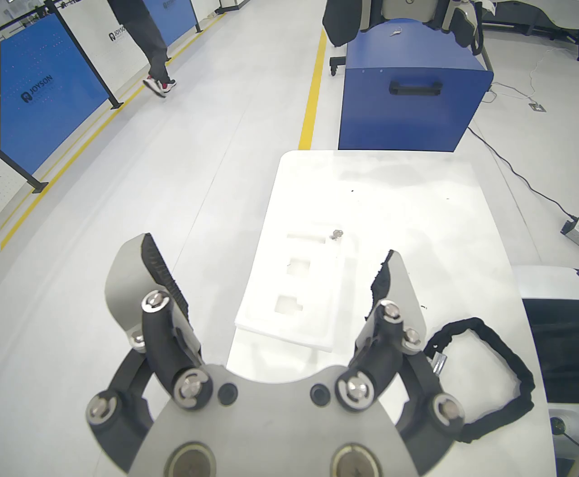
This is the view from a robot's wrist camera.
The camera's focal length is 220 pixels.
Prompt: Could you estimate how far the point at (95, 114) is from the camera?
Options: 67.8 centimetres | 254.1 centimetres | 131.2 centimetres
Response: 254.1 centimetres

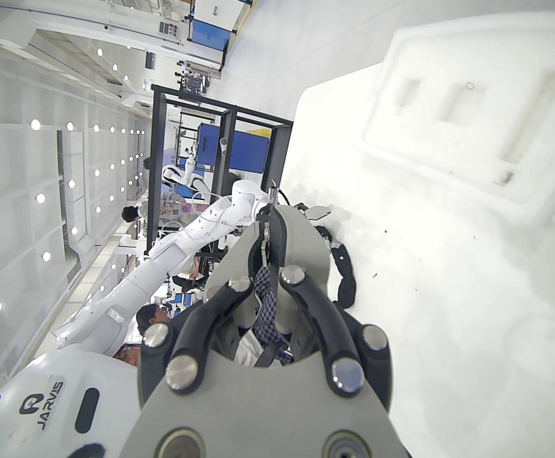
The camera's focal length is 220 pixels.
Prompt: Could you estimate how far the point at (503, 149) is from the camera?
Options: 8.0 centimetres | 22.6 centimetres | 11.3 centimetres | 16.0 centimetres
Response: 22.6 centimetres

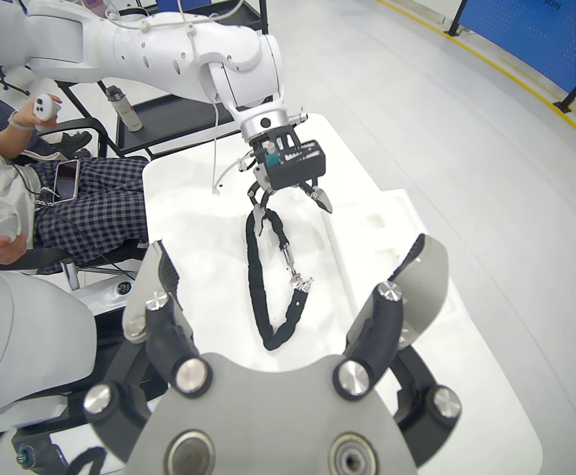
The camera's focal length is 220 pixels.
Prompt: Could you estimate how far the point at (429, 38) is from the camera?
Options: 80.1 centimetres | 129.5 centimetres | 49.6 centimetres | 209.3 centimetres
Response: 209.3 centimetres

